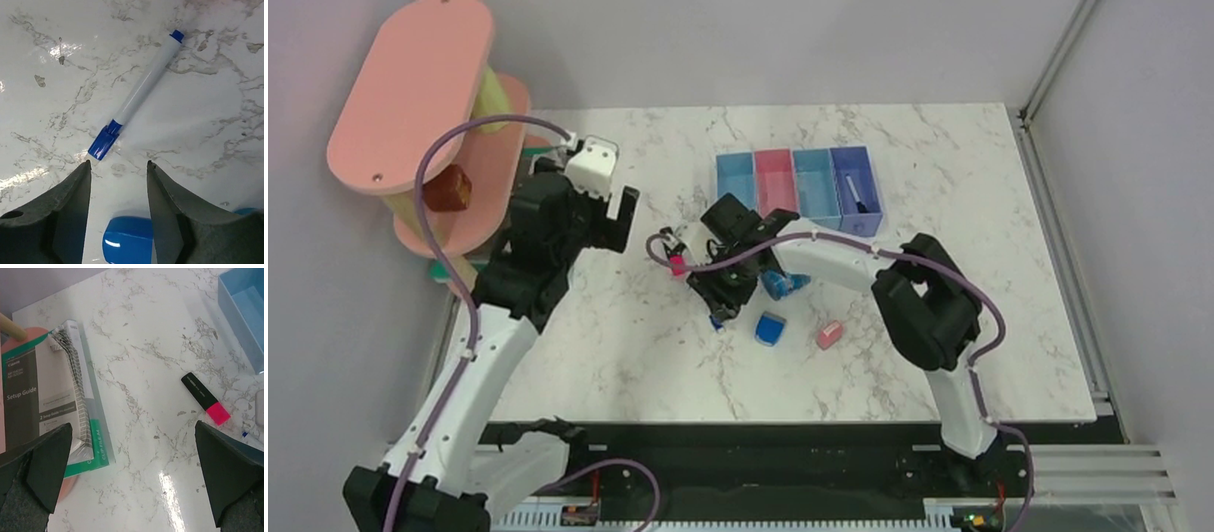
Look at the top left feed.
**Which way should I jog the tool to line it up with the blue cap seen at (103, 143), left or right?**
left

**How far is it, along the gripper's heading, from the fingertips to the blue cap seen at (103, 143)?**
3.3 cm

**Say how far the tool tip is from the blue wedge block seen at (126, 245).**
8.0 cm

